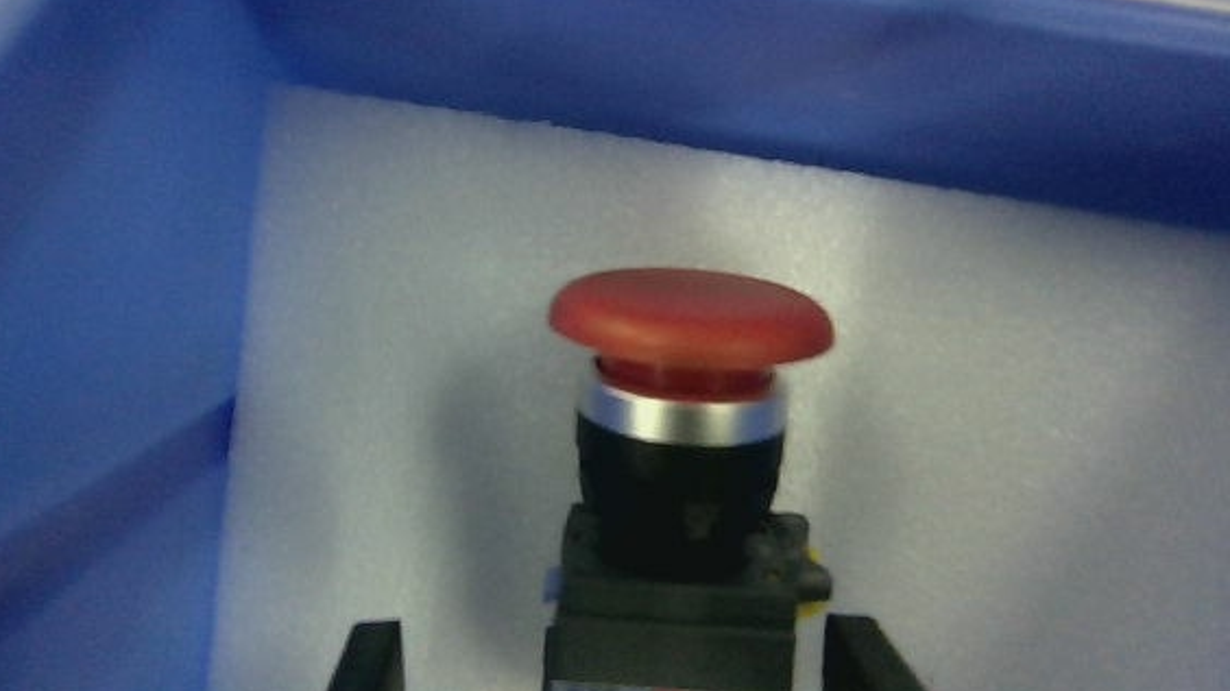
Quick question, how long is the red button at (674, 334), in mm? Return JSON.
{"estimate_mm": 36}
